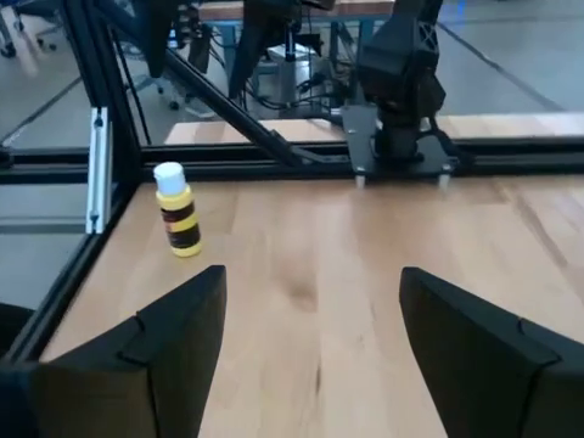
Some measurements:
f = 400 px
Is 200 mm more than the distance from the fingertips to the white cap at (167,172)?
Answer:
No.
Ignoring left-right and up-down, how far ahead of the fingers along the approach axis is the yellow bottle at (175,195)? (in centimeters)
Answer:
Roughly 26.5 cm ahead of the tips.
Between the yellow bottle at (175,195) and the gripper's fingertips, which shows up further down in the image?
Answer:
In the image, the gripper's fingertips appear further down.
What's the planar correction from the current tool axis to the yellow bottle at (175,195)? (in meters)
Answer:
It's 0.111 m left and 0.058 m down.
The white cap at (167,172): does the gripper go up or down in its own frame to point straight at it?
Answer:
Move down.
